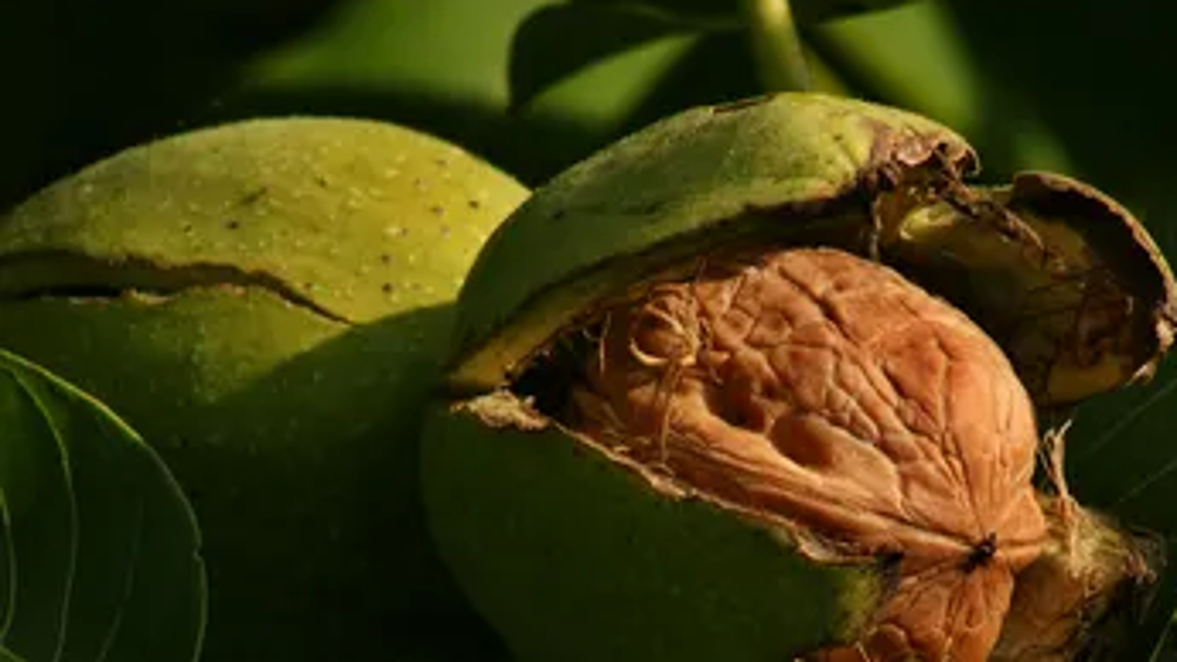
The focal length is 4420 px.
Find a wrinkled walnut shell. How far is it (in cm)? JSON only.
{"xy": [837, 431], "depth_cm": 33.7}
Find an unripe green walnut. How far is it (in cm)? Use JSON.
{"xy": [800, 438], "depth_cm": 33.7}
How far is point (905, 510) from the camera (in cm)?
33.3
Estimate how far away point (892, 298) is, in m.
0.344
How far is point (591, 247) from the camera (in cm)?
33.5
